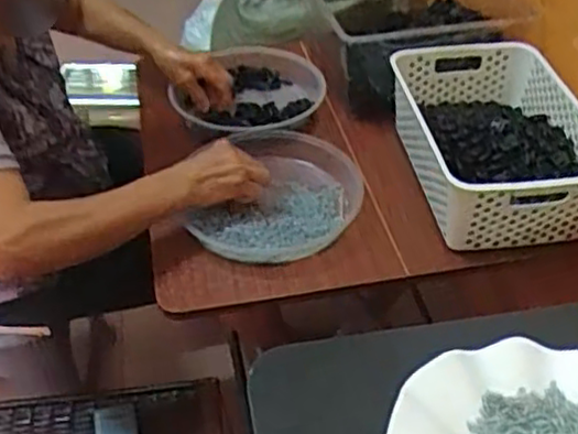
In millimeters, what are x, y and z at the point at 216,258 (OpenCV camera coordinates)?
(-87, 49, 882)

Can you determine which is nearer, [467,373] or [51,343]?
[467,373]

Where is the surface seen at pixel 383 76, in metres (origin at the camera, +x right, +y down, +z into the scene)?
(0.142, -0.211, 1.104)

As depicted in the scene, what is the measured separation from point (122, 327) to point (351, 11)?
78.9cm

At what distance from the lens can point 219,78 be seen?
1068 millimetres

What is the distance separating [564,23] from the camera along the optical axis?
3.409ft

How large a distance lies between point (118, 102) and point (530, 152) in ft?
3.90

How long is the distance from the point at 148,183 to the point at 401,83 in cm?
40.3

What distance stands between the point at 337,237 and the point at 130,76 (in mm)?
1247

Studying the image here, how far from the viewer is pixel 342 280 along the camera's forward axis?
2.814ft

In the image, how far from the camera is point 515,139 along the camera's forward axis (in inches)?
36.73

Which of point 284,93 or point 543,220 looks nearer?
point 543,220

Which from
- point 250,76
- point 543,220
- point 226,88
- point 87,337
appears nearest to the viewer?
point 543,220

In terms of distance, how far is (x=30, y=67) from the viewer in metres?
0.99

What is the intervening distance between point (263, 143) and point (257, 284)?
0.25 meters

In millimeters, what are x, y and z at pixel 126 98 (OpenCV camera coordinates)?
(-400, -291, 1805)

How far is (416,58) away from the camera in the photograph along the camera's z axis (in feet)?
3.42

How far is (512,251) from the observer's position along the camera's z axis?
0.89m

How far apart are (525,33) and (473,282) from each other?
41.1cm

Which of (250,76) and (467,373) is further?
(250,76)

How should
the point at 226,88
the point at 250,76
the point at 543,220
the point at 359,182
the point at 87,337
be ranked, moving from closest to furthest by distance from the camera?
the point at 543,220
the point at 359,182
the point at 226,88
the point at 250,76
the point at 87,337

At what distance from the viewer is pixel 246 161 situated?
0.92 m

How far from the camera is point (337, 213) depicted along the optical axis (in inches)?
36.93
